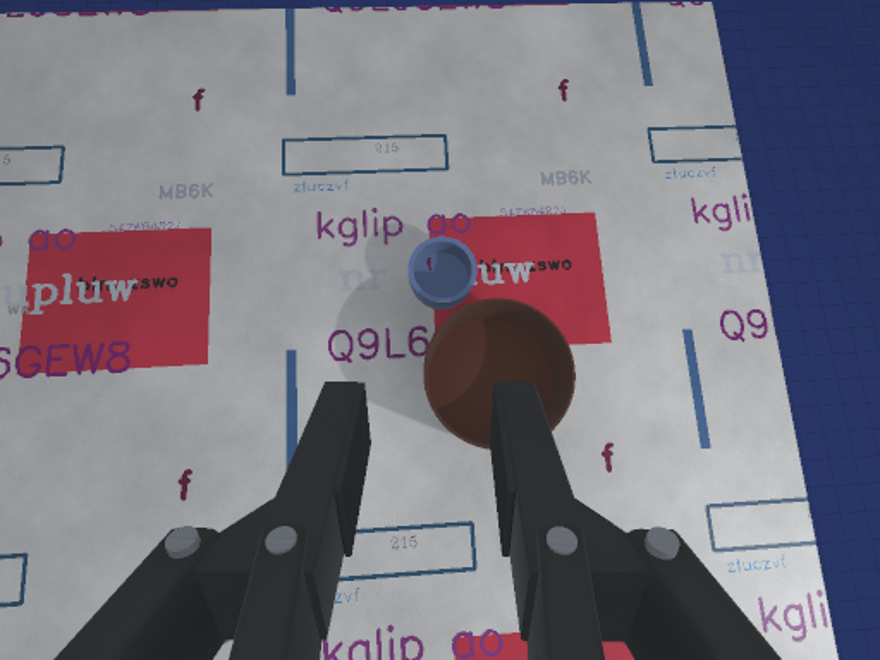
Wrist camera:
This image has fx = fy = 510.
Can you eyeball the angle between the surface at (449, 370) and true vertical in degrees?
Roughly 90°
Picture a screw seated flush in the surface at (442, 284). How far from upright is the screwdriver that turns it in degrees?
Roughly 0°
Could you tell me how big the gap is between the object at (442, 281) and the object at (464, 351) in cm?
Roughly 0.8 cm
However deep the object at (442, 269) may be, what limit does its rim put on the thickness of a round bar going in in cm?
Roughly 3.2 cm
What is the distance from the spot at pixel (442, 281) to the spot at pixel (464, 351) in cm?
Roughly 4.2 cm
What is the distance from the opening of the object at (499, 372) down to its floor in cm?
Roughly 3.3 cm
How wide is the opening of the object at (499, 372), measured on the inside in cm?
Roughly 7.2 cm
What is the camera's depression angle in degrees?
Roughly 78°
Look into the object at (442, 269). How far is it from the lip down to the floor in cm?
Roughly 1.5 cm
